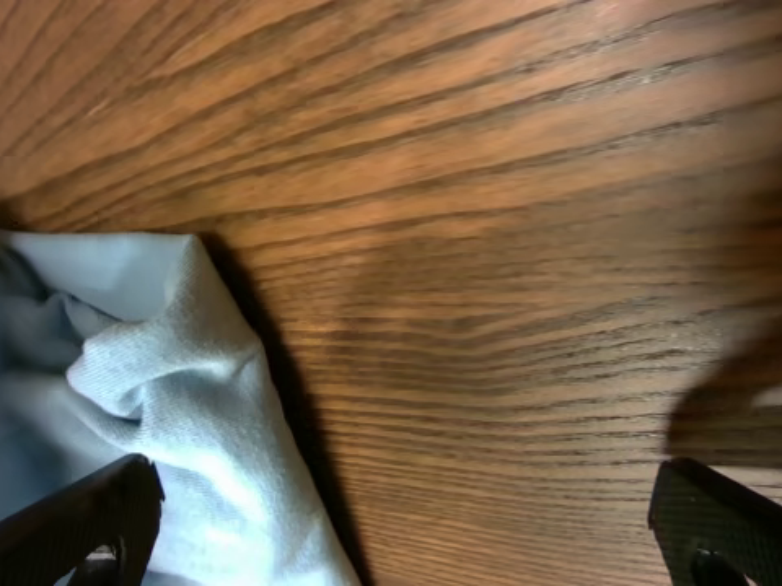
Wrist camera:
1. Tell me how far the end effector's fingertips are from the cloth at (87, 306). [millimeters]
I estimate 132 mm.
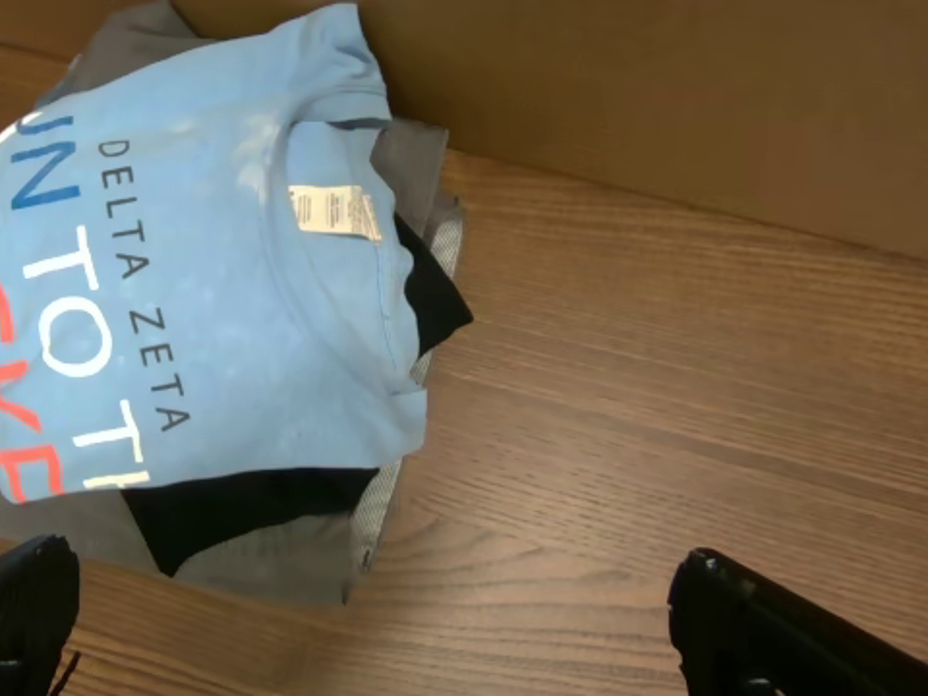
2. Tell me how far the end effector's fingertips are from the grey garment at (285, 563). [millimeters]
I estimate 257 mm.
